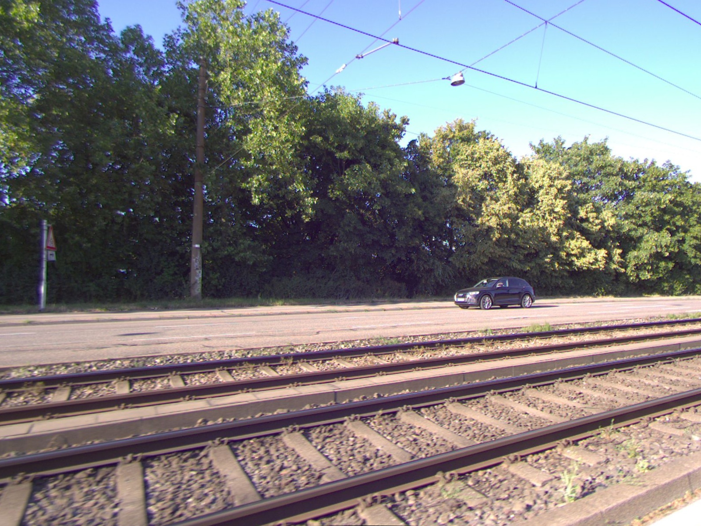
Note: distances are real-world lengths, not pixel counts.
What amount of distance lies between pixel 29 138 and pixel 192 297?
28.1 ft

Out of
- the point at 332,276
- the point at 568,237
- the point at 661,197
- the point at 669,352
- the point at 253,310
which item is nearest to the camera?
the point at 669,352

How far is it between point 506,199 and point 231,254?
71.7 ft

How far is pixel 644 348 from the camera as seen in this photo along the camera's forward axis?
8.21 m

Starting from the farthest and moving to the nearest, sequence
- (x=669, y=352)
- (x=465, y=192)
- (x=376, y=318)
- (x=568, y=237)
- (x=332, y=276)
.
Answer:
(x=568, y=237), (x=465, y=192), (x=332, y=276), (x=376, y=318), (x=669, y=352)

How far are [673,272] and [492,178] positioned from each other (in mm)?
18509

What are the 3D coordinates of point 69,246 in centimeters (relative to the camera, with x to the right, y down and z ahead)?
(-1302, -74, 2061)

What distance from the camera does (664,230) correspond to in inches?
1410

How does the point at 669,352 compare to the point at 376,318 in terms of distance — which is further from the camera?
the point at 376,318

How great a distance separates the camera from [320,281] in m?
24.7

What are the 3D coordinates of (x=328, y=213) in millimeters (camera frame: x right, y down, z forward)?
(-1319, -2978, 27129)

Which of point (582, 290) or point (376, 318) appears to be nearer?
point (376, 318)

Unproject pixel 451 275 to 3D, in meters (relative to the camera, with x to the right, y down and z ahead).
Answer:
(6.79, 0.81, 28.62)

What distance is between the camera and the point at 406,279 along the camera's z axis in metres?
29.5

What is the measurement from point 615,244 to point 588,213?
545 centimetres

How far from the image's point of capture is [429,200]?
3140 cm

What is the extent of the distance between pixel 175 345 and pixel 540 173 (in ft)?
102

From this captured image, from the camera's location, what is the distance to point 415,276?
29278 millimetres

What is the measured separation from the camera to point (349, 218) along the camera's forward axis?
23650 millimetres

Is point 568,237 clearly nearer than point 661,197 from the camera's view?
Yes

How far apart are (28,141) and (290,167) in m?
10.0

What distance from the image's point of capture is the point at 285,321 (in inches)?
565

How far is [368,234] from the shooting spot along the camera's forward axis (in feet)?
80.2
